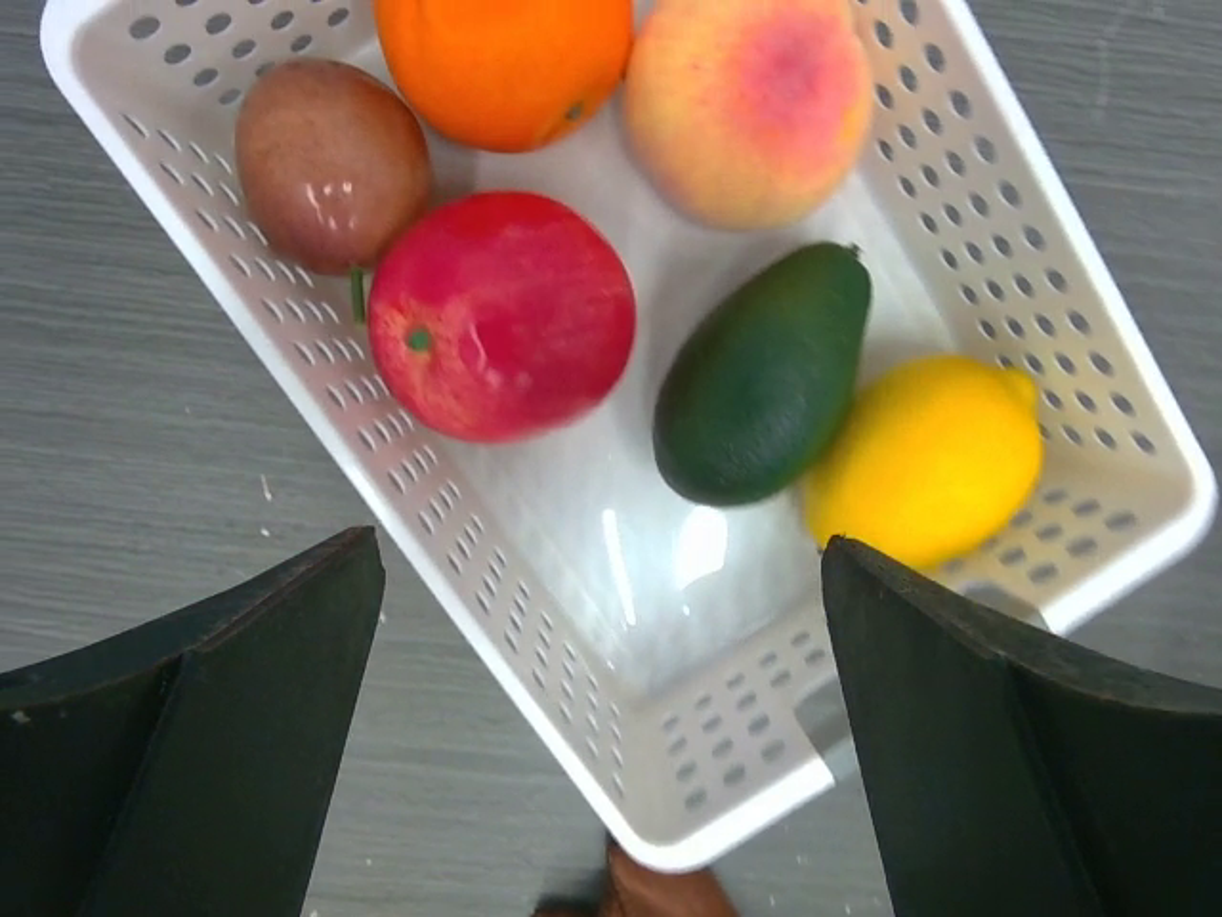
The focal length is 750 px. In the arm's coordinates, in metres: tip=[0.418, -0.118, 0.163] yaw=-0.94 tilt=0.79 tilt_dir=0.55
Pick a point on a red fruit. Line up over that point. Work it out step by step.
Red fruit: at (503, 306)
Spot straight below the gripper: (576, 470)
Error right in the image ≈ -0.023 m
Error up in the image ≈ 0.054 m
Image right, in the arm's axes = (cos(yaw), sin(yaw)) = (cos(-0.94), sin(-0.94)) = (0.590, -0.808)
Image up, in the arm's axes = (-sin(yaw), cos(yaw)) = (0.808, 0.590)
Move = error right * image right + error up * image up = -0.023 * (0.590, -0.808) + 0.054 * (0.808, 0.590) = (0.030, 0.050) m
Target = tip + move = (0.418, -0.118) + (0.030, 0.050) = (0.448, -0.068) m
Distance to move = sqrt(0.030^2 + 0.050^2) = 0.058 m
Lined up before moving (within 0.02 m)? 0.058 >= 0.02, so no
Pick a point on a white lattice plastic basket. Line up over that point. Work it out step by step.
White lattice plastic basket: at (646, 625)
Spot straight below the gripper: (576, 470)
Error right in the image ≈ 0.029 m
Error up in the image ≈ -0.062 m
Image right, in the arm's axes = (cos(yaw), sin(yaw)) = (cos(-0.94), sin(-0.94)) = (0.590, -0.808)
Image up, in the arm's axes = (-sin(yaw), cos(yaw)) = (0.808, 0.590)
Move = error right * image right + error up * image up = 0.029 * (0.590, -0.808) + (-0.062) * (0.808, 0.590) = (-0.033, -0.060) m
Target = tip + move = (0.418, -0.118) + (-0.033, -0.060) = (0.385, -0.178) m
Distance to move = sqrt((-0.033)^2 + (-0.060)^2) = 0.068 m
Lined up before moving (within 0.02 m)? 0.068 >= 0.02, so no
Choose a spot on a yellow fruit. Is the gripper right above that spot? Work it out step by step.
Yellow fruit: at (936, 457)
Spot straight below the gripper: (576, 470)
Error right in the image ≈ 0.111 m
Error up in the image ≈ 0.012 m
Image right, in the arm's axes = (cos(yaw), sin(yaw)) = (cos(-0.94), sin(-0.94)) = (0.590, -0.808)
Image up, in the arm's axes = (-sin(yaw), cos(yaw)) = (0.808, 0.590)
Move = error right * image right + error up * image up = 0.111 * (0.590, -0.808) + 0.012 * (0.808, 0.590) = (0.075, -0.083) m
Target = tip + move = (0.418, -0.118) + (0.075, -0.083) = (0.493, -0.201) m
Distance to move = sqrt(0.075^2 + (-0.083)^2) = 0.112 m
Lined up (within 0.02 m)? 0.112 >= 0.02, so no
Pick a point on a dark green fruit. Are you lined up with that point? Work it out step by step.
Dark green fruit: at (757, 390)
Spot straight below the gripper: (576, 470)
Error right in the image ≈ 0.054 m
Error up in the image ≈ 0.031 m
Image right, in the arm's axes = (cos(yaw), sin(yaw)) = (cos(-0.94), sin(-0.94)) = (0.590, -0.808)
Image up, in the arm's axes = (-sin(yaw), cos(yaw)) = (0.808, 0.590)
Move = error right * image right + error up * image up = 0.054 * (0.590, -0.808) + 0.031 * (0.808, 0.590) = (0.057, -0.025) m
Target = tip + move = (0.418, -0.118) + (0.057, -0.025) = (0.475, -0.143) m
Distance to move = sqrt(0.057^2 + (-0.025)^2) = 0.062 m
Lined up (within 0.02 m)? 0.062 >= 0.02, so no
